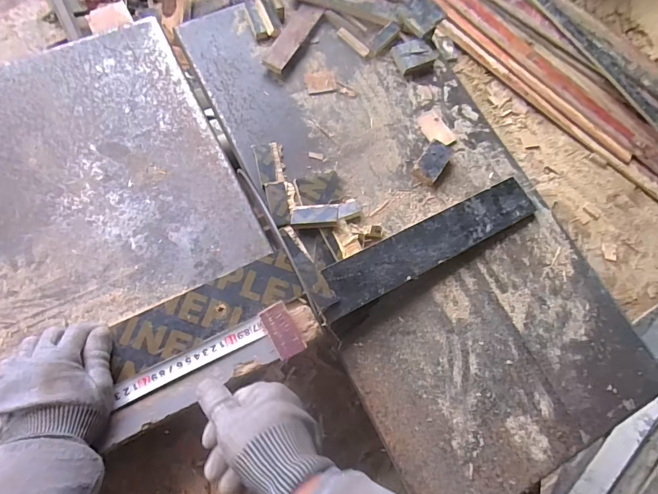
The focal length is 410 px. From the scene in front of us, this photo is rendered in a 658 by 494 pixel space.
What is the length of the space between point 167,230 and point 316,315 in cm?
23.9

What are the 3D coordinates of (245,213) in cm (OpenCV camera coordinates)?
(-11.7, -4.7, 57.3)

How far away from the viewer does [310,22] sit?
651mm

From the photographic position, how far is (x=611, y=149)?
1.506 metres

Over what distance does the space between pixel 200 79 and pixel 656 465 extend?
5.169 feet

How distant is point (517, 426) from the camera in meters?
0.526

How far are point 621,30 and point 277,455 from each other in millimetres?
2037

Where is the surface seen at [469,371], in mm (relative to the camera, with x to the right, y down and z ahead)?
(185, 164, 540)

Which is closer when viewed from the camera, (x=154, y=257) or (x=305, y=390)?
(x=154, y=257)

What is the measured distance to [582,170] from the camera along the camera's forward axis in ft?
4.934

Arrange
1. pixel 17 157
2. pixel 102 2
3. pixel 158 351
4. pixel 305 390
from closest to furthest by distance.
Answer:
pixel 158 351 → pixel 17 157 → pixel 305 390 → pixel 102 2

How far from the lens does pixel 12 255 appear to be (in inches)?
20.90

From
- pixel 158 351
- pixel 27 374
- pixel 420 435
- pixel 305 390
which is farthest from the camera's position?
pixel 305 390

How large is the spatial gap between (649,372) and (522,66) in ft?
4.211

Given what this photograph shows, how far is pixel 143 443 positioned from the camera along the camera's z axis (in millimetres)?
530

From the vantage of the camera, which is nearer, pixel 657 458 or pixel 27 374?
pixel 27 374

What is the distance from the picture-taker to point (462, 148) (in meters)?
0.633

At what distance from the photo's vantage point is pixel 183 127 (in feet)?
1.963

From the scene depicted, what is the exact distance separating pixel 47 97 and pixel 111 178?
15.8 cm

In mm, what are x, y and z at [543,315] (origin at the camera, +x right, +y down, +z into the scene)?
(299, 95, 572)

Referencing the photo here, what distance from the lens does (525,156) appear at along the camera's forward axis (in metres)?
1.503

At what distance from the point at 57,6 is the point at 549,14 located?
154.9 cm

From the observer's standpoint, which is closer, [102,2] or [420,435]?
[420,435]
